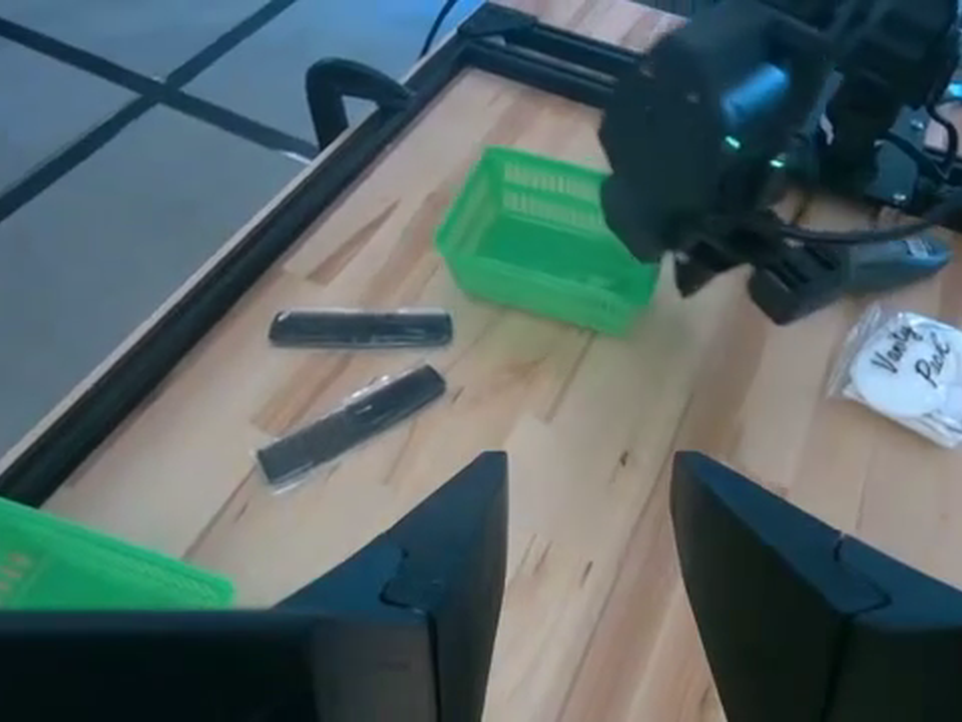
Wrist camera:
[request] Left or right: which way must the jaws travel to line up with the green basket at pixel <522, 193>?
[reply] Left.
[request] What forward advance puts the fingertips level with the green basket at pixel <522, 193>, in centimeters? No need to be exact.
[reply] Approximately 43cm.
